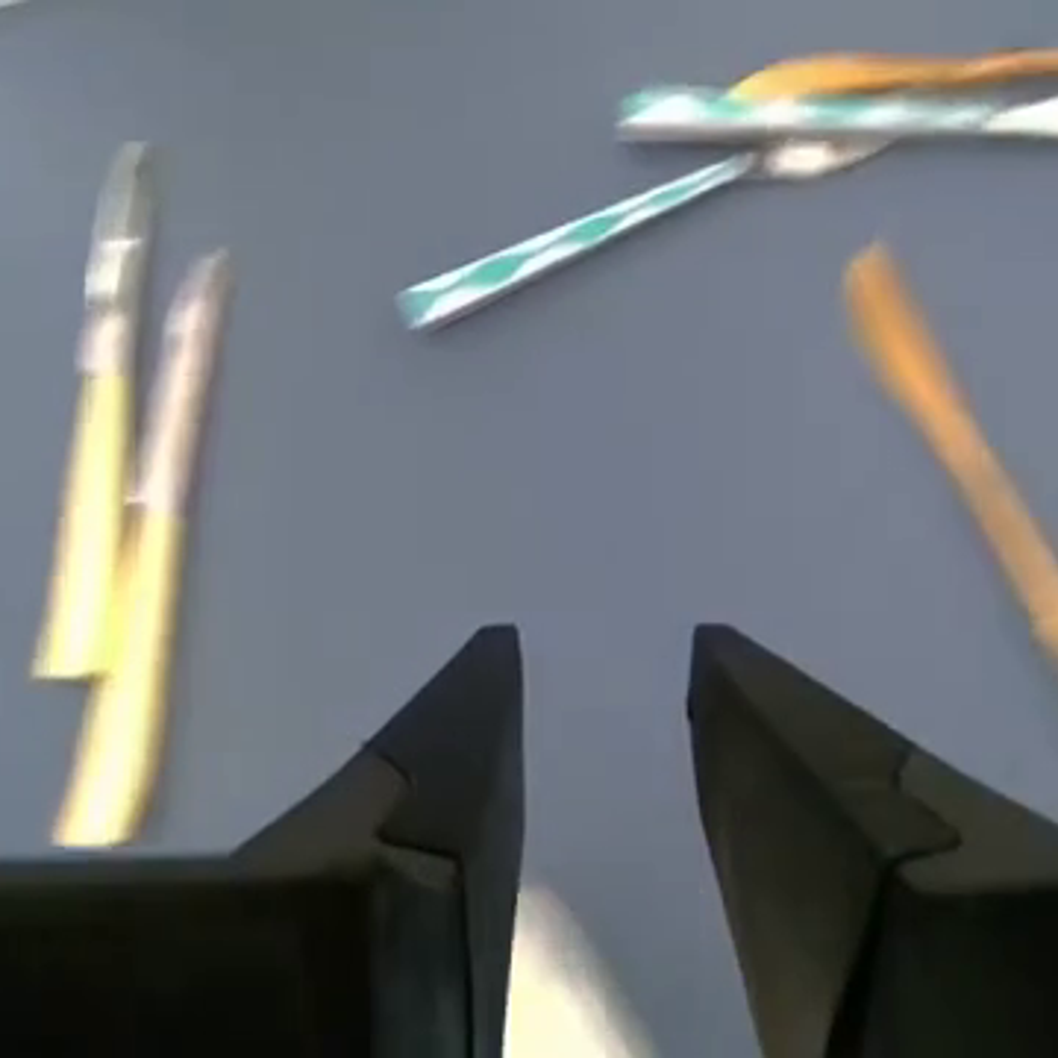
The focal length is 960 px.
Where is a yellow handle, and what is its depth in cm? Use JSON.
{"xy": [72, 659], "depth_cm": 32.7}
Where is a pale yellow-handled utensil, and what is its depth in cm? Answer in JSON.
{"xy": [121, 730], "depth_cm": 31.7}
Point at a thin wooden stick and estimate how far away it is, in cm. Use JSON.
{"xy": [900, 342], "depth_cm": 30.4}
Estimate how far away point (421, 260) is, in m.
0.346
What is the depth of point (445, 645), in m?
0.312
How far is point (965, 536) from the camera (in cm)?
28.7
